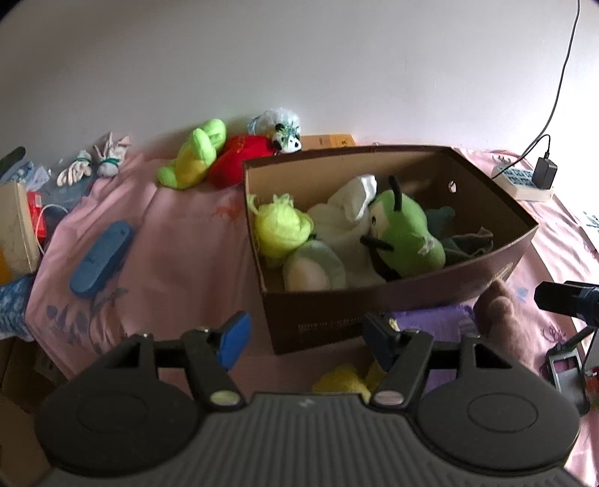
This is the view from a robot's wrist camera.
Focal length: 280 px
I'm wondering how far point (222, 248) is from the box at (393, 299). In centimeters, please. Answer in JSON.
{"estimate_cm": 26.6}
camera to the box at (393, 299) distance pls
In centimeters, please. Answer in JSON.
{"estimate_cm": 21.5}
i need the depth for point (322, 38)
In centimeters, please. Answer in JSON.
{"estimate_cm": 45.4}
